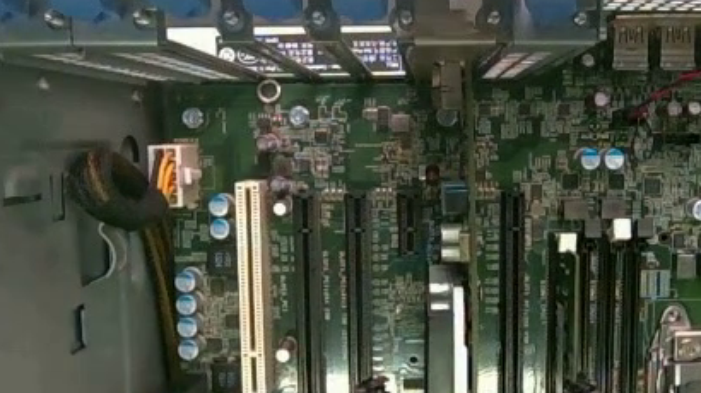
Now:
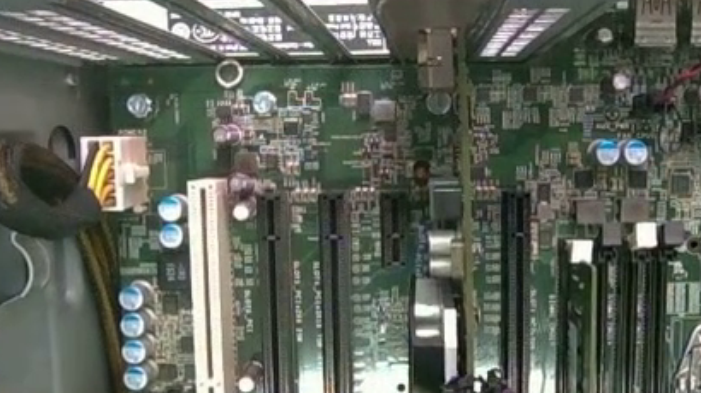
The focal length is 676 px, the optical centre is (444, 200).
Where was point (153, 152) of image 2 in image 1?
[203, 158]
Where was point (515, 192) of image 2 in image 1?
[512, 192]
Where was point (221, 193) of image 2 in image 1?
[263, 193]
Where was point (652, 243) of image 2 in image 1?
[627, 236]
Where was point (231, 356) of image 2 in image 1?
[269, 332]
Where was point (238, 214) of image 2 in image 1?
[277, 210]
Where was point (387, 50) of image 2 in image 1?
[403, 71]
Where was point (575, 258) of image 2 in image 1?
[562, 249]
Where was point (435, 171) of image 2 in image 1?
[443, 175]
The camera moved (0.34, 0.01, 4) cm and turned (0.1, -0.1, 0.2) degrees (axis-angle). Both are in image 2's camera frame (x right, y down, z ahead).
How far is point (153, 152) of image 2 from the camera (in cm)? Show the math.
Same point in image 1: (203, 158)
Lens distortion: small
With the camera's turn undone = (203, 158) rotated by (-0.1, 0.1, -0.2) degrees = (204, 160)
Disparity in x = 204 - 153 = 51 px
Pixels from centre = 204 - 444 = -240 px
Depth = (focal length * move right - pixels from centre * move ahead) / disparity = (676 * 0.34 - (-240) * 4) / 51 = (229.84 - (-960)) / 51 = 1189.84 / 51 = 23.3 cm
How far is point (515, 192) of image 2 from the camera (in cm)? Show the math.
Same point in image 1: (512, 192)
Lens distortion: small
With the camera's turn undone = (512, 192) rotated by (-0.1, 0.1, -0.2) degrees = (513, 193)
Disparity in x = 513 - 515 = -2 px, too small to triangulate
Depth by eye: about 22.8 cm
